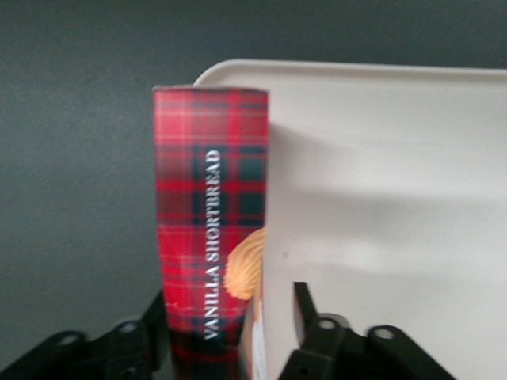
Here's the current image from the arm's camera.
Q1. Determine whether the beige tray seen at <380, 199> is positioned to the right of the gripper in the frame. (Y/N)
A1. Y

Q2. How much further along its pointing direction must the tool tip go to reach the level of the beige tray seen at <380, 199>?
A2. approximately 6.2 centimeters

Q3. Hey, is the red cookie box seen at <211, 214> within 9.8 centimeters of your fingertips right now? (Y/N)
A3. Y

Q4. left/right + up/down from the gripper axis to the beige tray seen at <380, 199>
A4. right 10.2 centimeters, up 3.9 centimeters

